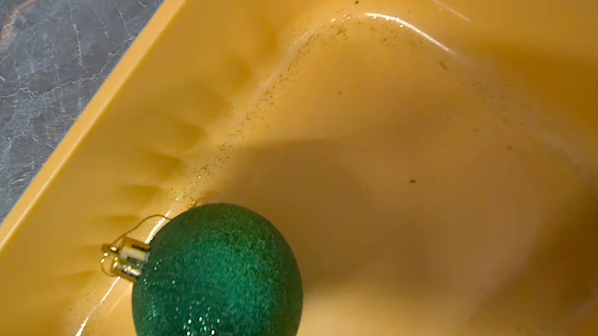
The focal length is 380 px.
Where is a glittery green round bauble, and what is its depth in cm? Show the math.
Position in the image: (215, 296)
Edge pixels: (142, 272), (297, 329)
Size in pixels = √((297 - 142)² + (329 - 272)²) = 165 px
Physical size ≈ 5.1 cm
Depth = focal length × physical size / size in pixels = 380 × 5.1 / 165 = 11.7 cm
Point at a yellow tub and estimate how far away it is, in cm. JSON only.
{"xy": [430, 65], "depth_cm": 14.9}
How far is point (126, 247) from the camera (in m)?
0.13
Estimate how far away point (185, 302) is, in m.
0.11
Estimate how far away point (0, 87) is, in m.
0.21
